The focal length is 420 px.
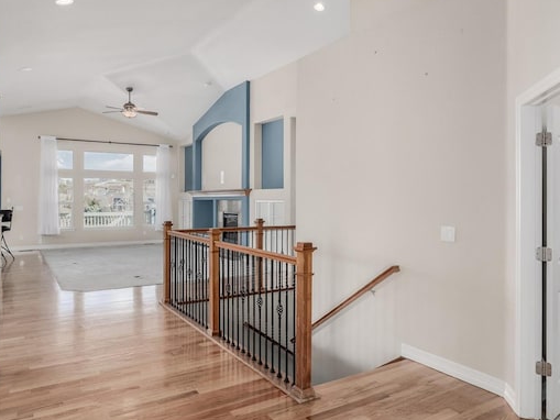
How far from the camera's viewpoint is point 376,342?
13.0ft

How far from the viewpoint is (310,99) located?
15.3 ft

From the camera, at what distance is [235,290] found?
6039mm

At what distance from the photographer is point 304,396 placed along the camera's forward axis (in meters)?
2.81

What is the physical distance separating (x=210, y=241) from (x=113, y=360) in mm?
1347

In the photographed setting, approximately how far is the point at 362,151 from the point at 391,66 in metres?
0.78

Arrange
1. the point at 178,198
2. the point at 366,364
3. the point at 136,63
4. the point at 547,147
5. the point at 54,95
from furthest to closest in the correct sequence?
the point at 178,198
the point at 54,95
the point at 136,63
the point at 366,364
the point at 547,147

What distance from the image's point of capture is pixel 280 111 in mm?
7712

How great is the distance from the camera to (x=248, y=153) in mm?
8589

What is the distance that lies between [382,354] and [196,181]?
320 inches

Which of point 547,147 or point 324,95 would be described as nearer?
point 547,147

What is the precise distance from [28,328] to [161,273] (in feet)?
10.5

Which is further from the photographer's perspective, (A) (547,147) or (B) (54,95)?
(B) (54,95)

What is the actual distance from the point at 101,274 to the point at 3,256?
11.0ft

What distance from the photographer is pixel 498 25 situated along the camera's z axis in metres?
2.90

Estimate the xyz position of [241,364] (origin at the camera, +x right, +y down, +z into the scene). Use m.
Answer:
(-0.31, 1.24, 3.42)

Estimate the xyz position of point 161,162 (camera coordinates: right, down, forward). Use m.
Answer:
(-3.50, -1.41, 12.37)

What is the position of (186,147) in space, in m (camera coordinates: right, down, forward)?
(-2.86, -1.90, 12.85)

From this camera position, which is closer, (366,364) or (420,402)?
(420,402)

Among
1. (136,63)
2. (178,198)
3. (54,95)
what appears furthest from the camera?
(178,198)

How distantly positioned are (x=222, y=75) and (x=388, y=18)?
5.27 meters

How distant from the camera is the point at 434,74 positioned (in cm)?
335

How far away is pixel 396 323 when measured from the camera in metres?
3.73
